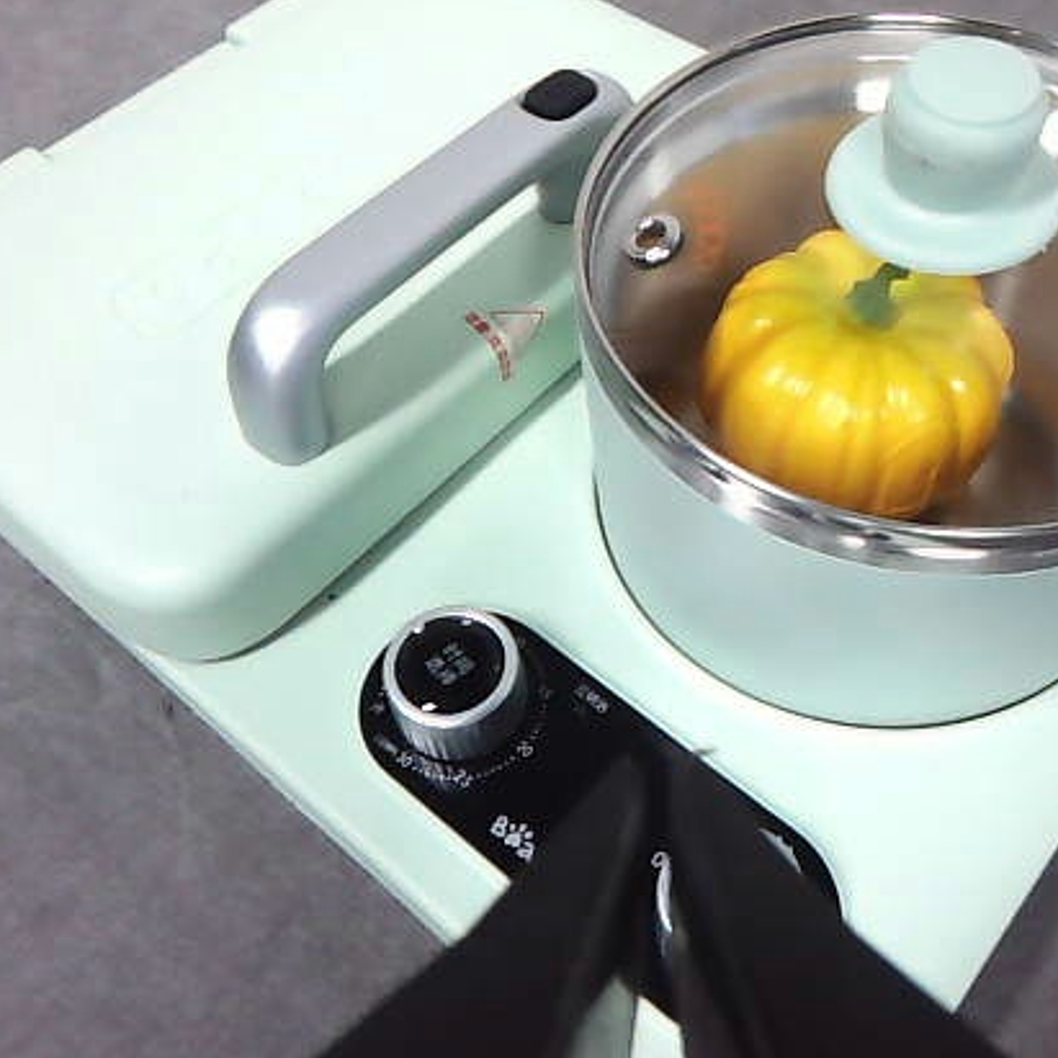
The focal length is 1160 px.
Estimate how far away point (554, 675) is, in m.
0.299
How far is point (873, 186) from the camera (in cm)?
23.9
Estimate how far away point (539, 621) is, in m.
0.309
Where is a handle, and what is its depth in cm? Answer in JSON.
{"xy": [541, 137], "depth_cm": 30.9}
